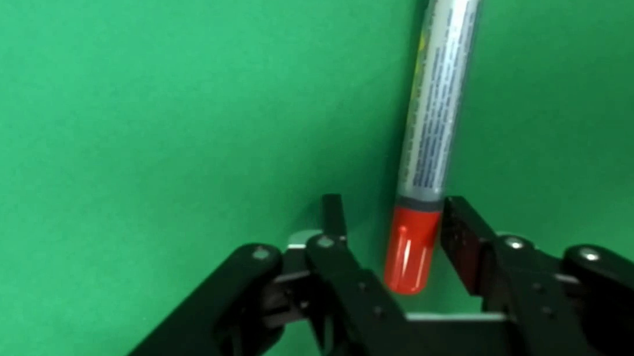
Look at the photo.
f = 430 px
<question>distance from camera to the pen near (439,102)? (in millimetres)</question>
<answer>150</answer>
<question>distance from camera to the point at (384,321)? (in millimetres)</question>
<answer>86</answer>
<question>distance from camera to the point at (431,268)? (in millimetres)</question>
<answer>181</answer>
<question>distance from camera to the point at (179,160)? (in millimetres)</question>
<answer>168</answer>
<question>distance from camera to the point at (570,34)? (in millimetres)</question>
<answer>159</answer>
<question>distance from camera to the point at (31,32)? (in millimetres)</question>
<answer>155</answer>
